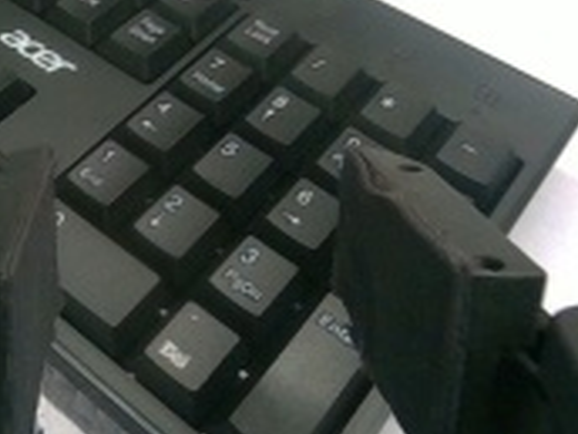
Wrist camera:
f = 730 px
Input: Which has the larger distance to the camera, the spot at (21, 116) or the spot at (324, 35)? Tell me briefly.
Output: The spot at (324, 35), by depth.
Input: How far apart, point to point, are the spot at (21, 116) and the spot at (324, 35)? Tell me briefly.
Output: Roughly 0.08 m.
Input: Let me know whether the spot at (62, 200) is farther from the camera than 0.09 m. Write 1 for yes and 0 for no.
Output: 1
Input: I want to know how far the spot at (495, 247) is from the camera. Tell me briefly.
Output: 0.08 m.
